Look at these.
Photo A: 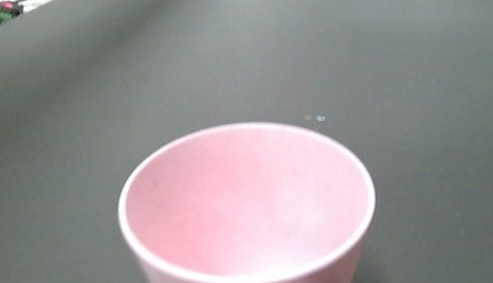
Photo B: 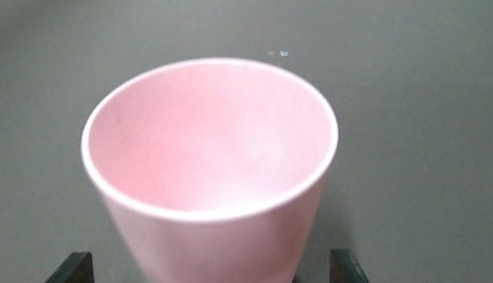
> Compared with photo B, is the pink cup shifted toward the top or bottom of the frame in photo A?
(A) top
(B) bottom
B
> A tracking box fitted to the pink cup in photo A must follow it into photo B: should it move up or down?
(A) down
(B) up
B
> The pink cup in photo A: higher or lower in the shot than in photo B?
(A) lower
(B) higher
A
